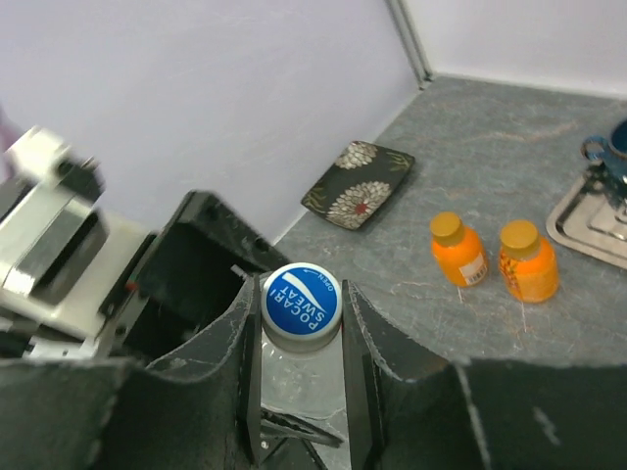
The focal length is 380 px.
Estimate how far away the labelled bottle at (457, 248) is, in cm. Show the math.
Real size ≈ 6.2 cm
Opposite edges: (435, 259), (479, 238)
Size in the image = √((479 - 435)² + (259 - 238)²) = 49 px
Distance = focal length · real size / size in the image = 380 · 6.2 / 49 = 48.1 cm
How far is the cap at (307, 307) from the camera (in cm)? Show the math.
Real size ≈ 2.4 cm
Opposite edges: (262, 307), (341, 307)
Size in the image = 341 - 262 = 79 px
Distance = focal length · real size / size in the image = 380 · 2.4 / 79 = 11.5 cm
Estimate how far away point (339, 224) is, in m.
0.731
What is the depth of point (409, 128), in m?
0.818
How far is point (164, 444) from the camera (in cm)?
3.0
